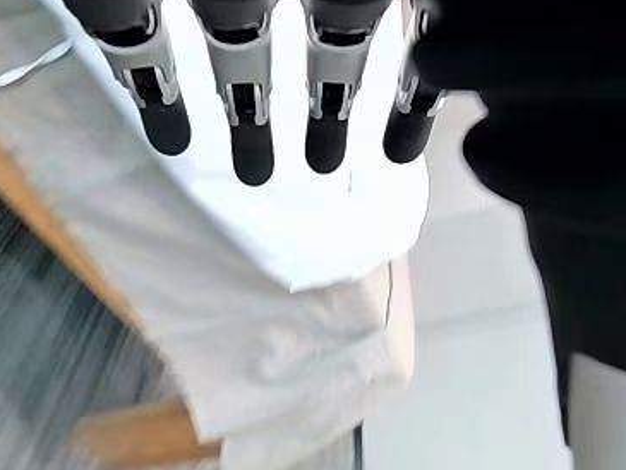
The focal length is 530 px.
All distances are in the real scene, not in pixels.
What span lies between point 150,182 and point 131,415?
1.396 ft

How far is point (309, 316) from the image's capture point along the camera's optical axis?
1.972ft

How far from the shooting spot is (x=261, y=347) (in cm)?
62.3

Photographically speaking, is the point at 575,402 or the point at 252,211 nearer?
the point at 575,402

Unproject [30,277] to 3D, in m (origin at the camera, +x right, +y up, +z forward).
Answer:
(-0.422, -0.063, 0.776)

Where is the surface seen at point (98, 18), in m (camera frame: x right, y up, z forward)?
(-0.041, 0.041, 0.102)

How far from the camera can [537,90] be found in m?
0.068

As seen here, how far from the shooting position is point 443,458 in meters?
1.585

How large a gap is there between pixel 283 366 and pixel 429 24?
60.1 centimetres

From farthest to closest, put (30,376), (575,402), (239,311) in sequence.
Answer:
(30,376) → (239,311) → (575,402)

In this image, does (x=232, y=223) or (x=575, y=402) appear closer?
(x=575, y=402)

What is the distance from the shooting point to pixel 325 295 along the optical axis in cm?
58.5

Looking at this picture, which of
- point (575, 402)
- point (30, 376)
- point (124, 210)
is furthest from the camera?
point (30, 376)

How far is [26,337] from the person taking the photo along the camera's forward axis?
740 mm

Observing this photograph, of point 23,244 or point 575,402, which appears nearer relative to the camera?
point 575,402

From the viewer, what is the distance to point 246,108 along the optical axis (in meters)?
0.159

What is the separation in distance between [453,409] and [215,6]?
1708 millimetres

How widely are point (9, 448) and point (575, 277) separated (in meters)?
0.776

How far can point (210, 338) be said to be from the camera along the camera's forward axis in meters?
0.608

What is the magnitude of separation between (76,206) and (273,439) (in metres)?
0.404

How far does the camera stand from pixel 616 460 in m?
0.111

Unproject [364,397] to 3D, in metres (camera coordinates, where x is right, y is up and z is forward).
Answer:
(0.065, -0.207, 0.682)

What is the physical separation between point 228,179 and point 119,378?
23.63 inches
